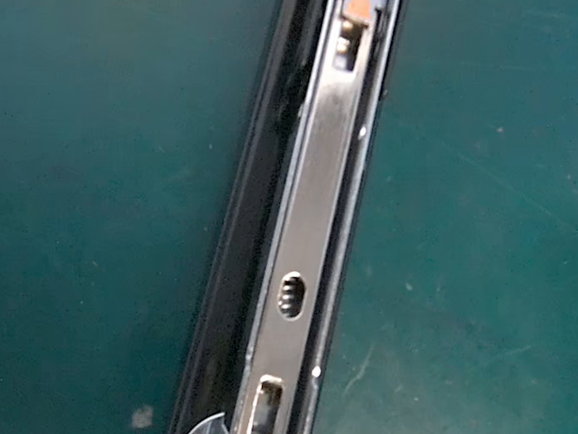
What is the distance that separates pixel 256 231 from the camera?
144mm

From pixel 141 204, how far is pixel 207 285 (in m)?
0.026

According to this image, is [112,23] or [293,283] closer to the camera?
[293,283]

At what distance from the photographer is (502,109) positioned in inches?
6.77

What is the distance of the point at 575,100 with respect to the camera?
0.178m

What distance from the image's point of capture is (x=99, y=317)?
0.136 meters

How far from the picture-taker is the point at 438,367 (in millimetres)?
152

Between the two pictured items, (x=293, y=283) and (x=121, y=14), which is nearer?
(x=293, y=283)

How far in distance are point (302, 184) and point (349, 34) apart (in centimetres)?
3.6

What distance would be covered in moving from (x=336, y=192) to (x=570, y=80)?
90mm

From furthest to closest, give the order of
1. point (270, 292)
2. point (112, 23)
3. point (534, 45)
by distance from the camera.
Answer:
point (534, 45) > point (112, 23) > point (270, 292)

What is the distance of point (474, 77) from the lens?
0.172 meters

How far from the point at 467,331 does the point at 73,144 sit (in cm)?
11.5

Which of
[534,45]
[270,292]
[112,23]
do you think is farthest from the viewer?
[534,45]

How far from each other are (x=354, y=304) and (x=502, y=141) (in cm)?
6.3

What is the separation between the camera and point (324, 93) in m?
0.137

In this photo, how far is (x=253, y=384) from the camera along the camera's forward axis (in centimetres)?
12.6

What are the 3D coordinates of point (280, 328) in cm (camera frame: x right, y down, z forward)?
(-0.2, 2.5, 12.9)

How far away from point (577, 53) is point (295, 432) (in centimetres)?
13.5

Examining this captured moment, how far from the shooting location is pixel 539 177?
170mm

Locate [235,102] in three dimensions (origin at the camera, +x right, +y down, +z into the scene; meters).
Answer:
(-0.015, -0.027, 0.155)

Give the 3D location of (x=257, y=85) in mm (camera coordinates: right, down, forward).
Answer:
(-9, -31, 157)

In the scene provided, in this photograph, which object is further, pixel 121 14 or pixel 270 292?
pixel 121 14
